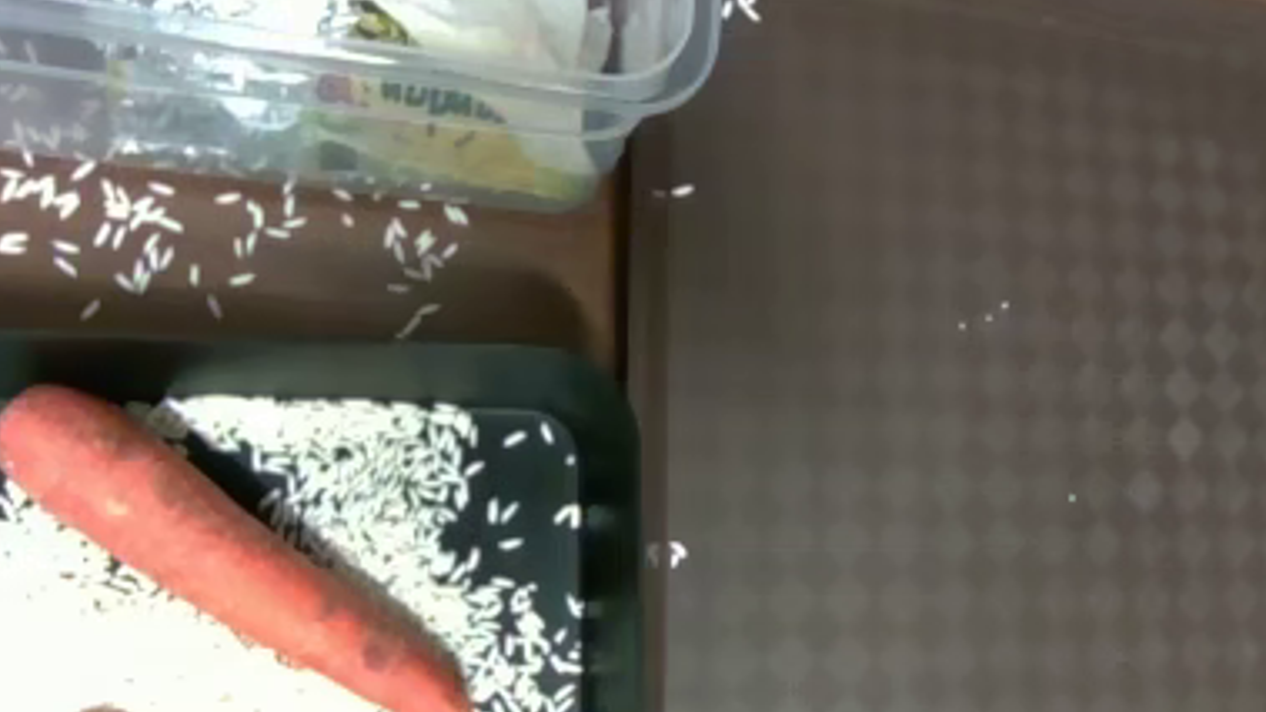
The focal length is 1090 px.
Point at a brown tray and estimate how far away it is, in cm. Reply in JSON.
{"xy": [1043, 369], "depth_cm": 35.6}
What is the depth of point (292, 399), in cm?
29.1
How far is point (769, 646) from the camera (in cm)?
31.7
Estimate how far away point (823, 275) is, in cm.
34.1
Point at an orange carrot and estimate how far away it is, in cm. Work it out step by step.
Location: (125, 489)
Edges: (207, 610), (266, 529)
Apparent size = √((266 − 207)² + (610 − 529)²) = 100 px
True size ≈ 2.3 cm
Depth = focal length × true size ÷ apparent size = 1090 × 2.3 ÷ 100 = 25.1 cm
